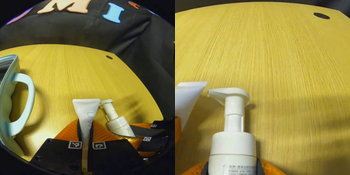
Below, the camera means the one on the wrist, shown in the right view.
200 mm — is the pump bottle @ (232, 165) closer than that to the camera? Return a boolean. true
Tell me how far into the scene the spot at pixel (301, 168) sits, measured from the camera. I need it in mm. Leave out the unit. 136
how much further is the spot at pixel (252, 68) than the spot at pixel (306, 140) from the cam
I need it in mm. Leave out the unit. 75
